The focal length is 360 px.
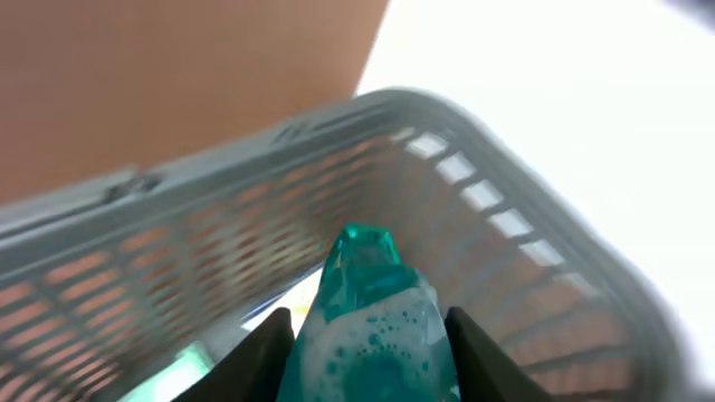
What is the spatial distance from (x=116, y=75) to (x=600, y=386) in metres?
0.48

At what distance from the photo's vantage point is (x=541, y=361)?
12.76 inches

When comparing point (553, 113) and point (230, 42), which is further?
point (553, 113)

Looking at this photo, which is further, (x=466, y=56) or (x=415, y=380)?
(x=466, y=56)

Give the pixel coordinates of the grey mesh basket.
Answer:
[448,123]

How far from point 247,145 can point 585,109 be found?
0.45 meters

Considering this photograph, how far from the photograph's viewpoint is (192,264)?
28.1cm

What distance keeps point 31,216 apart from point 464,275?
0.34 m

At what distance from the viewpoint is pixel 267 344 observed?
74mm

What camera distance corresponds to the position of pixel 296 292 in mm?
427

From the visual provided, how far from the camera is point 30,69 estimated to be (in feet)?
0.93

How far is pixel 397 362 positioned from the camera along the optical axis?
7.0 centimetres

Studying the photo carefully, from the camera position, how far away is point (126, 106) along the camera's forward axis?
364 mm

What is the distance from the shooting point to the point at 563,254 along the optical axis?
0.934 feet

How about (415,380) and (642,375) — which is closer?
(415,380)

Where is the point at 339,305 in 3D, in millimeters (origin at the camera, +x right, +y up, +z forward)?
(-5, -23, 79)

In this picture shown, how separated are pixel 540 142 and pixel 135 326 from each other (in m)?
0.54

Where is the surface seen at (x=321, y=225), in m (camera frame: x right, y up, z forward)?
(-0.043, -0.026, 0.397)
